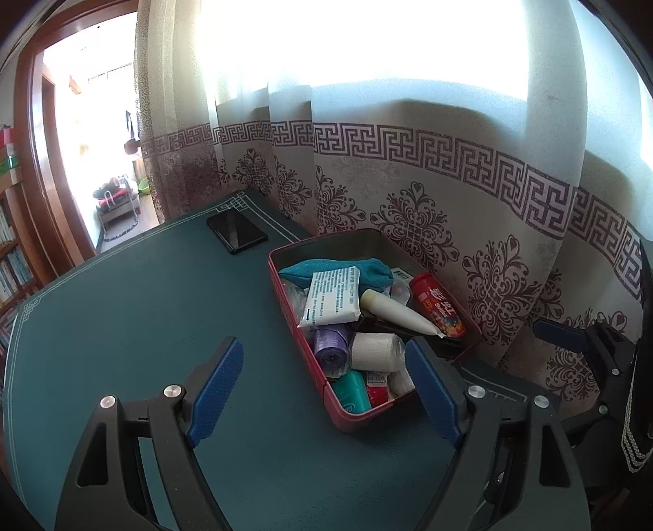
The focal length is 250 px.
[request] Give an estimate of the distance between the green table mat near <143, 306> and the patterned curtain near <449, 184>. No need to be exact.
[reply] That's roughly 478 millimeters.
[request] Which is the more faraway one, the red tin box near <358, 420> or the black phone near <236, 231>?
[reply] My answer is the black phone.
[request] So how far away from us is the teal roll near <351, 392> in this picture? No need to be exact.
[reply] That's 211 millimeters.
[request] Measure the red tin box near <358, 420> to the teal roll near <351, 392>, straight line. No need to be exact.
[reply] approx 35 millimeters
